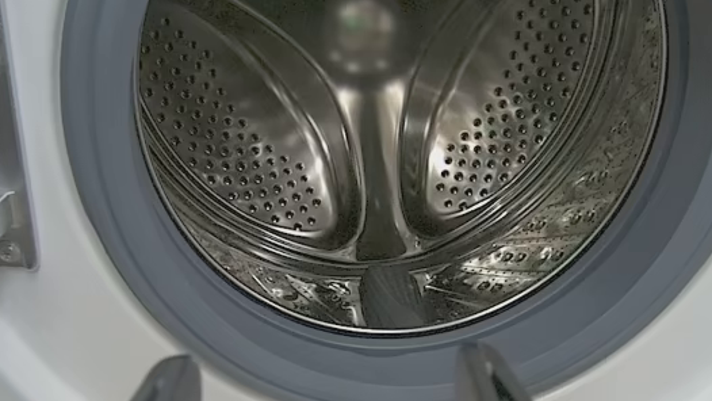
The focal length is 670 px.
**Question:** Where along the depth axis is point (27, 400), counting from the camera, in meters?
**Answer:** 0.311 meters.

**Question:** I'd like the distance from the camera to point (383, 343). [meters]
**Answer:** 0.393 meters.

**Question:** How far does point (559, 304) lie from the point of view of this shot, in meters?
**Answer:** 0.371 meters.

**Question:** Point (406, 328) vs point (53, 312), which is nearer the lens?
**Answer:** Point (53, 312).

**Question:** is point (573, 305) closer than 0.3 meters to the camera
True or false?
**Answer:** False.

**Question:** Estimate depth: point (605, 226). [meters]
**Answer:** 0.375 meters.

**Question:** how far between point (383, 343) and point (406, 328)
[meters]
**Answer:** 0.020 meters.

